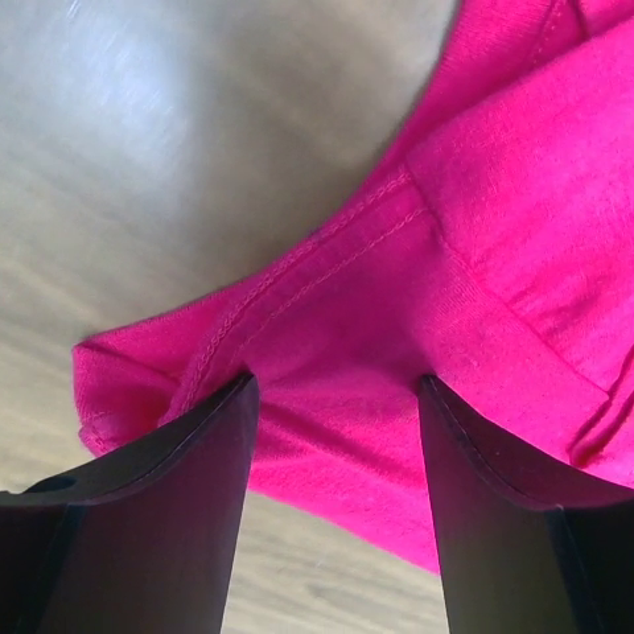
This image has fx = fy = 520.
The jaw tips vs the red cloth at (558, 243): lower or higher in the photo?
In the photo, the jaw tips appear lower than the red cloth at (558, 243).

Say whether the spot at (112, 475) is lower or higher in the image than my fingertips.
The spot at (112, 475) is lower in the image.

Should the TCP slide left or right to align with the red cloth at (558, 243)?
It's right for the red cloth.

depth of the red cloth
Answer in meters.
The camera is 0.130 m from the red cloth.

